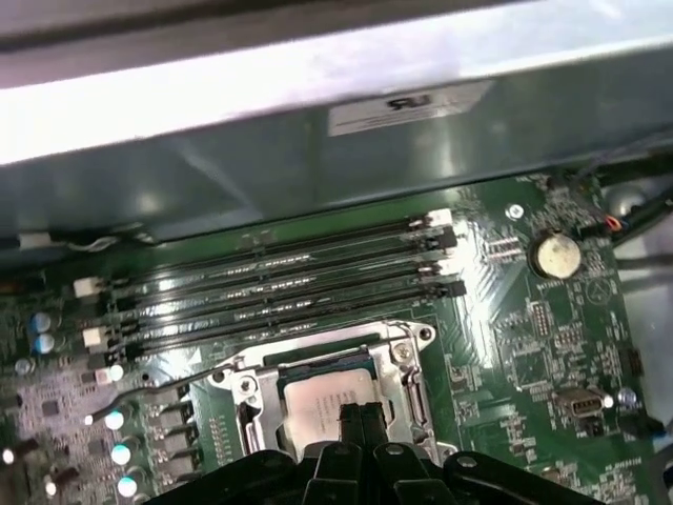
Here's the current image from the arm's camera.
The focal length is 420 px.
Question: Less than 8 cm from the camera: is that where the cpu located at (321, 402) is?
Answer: No

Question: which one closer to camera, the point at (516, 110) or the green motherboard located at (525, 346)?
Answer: The point at (516, 110)

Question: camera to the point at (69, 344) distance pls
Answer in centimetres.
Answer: 18.4 cm

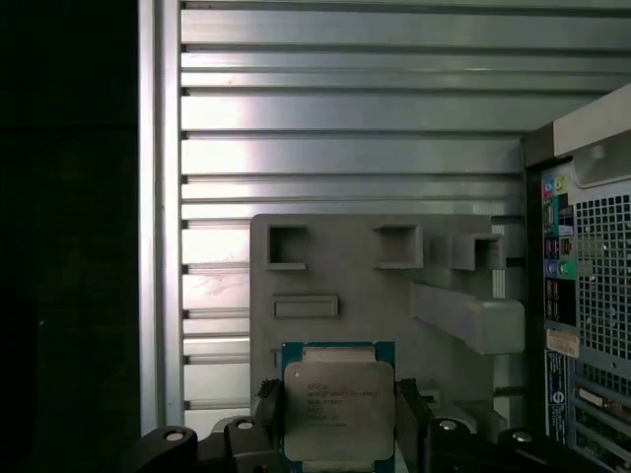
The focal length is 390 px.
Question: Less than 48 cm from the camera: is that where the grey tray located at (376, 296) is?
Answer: Yes

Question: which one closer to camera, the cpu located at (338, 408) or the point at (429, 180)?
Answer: The cpu located at (338, 408)

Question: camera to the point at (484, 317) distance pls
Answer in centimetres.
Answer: 21.0 cm

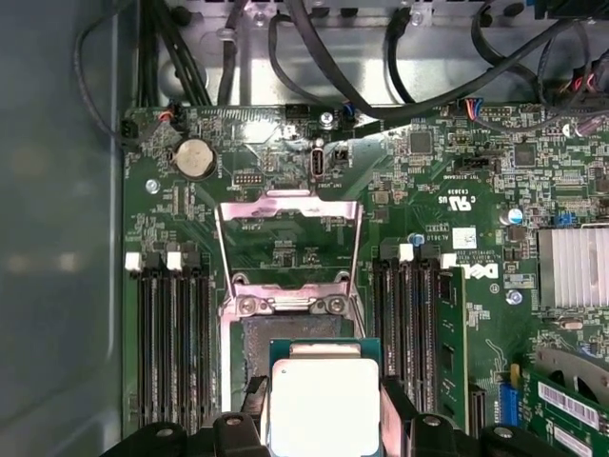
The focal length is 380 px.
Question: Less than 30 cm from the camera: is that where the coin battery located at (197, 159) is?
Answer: Yes

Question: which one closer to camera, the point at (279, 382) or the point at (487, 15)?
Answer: The point at (279, 382)

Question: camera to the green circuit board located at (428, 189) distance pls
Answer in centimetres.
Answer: 20.7 cm

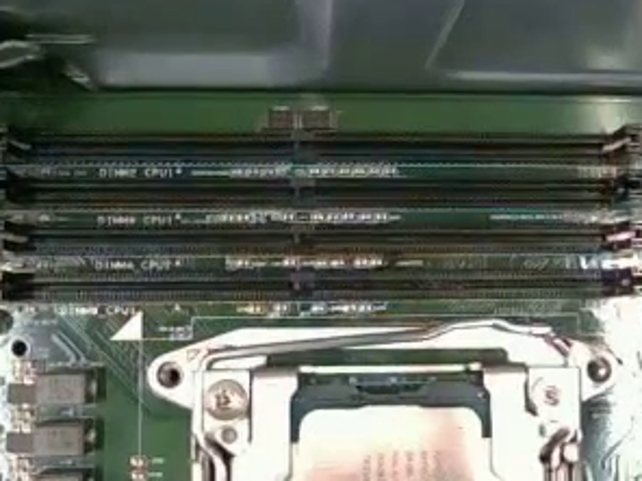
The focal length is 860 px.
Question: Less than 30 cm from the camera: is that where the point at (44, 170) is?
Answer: Yes

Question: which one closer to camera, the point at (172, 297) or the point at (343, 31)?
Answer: The point at (343, 31)

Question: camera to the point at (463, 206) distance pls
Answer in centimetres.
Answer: 19.2 cm

